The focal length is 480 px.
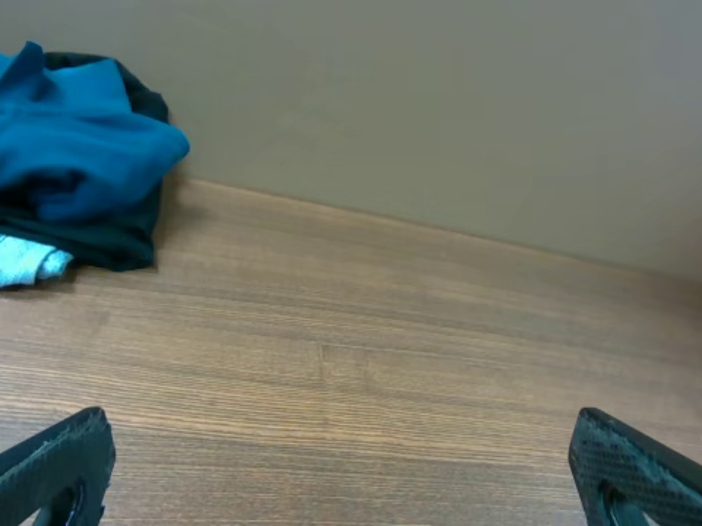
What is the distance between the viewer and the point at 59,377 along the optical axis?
287 mm

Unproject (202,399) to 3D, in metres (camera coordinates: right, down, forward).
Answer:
(-0.096, 0.088, 0.304)

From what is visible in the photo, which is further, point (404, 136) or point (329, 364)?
point (404, 136)

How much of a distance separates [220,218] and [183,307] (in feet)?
0.541

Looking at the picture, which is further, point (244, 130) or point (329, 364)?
point (244, 130)

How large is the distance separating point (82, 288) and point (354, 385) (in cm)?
22.1

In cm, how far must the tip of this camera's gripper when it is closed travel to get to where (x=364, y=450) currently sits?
22.7

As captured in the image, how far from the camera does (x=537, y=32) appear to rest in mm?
531

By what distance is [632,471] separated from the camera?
7.6 centimetres

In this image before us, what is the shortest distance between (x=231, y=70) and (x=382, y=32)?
0.171 metres

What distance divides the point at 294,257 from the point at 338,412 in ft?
0.654

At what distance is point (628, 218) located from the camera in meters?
0.686

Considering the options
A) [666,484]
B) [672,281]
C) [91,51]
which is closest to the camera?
[666,484]

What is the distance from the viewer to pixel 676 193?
0.670 m

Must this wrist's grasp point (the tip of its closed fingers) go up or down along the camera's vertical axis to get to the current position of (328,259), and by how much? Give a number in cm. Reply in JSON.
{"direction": "up", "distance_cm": 3.8}

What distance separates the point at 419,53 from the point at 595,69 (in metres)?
0.215

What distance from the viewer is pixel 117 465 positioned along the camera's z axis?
0.251 m

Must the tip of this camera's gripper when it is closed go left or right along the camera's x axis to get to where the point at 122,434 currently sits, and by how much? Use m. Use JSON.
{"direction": "left", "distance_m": 0.128}

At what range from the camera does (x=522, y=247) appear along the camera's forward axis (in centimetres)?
69.1

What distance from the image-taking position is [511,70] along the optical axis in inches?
21.72

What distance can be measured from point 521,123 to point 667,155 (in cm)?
21.8

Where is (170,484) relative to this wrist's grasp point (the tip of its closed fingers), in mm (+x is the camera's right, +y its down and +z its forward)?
(-95, 84, 155)

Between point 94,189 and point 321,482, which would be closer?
point 321,482

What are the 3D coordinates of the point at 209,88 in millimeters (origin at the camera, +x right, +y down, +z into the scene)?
(-159, -197, 532)

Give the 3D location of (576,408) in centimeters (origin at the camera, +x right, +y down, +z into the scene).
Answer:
(19.3, 12.4, 40.4)

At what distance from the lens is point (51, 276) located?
362mm

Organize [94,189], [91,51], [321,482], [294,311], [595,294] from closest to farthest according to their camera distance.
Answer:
[321,482]
[94,189]
[294,311]
[91,51]
[595,294]
